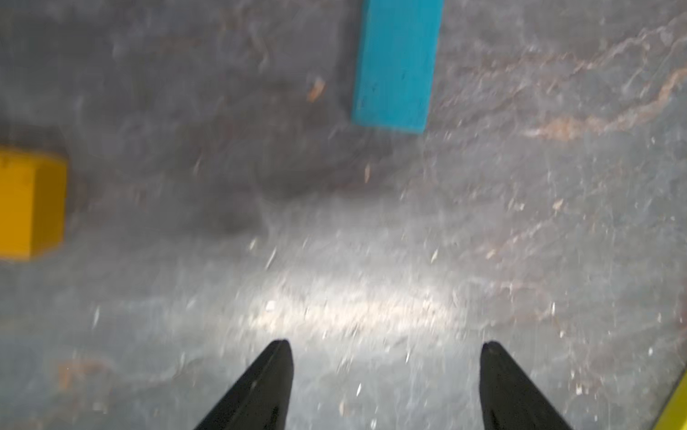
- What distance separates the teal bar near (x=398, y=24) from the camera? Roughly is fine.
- I'd say 108 millimeters.
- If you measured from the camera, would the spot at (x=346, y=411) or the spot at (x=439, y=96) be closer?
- the spot at (x=439, y=96)
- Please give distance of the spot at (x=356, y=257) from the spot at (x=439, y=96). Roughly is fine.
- About 80 millimeters.
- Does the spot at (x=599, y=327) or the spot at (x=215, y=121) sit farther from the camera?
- The farther one is the spot at (x=599, y=327).
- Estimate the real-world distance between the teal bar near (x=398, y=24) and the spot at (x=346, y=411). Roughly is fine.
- Roughly 172 millimeters.
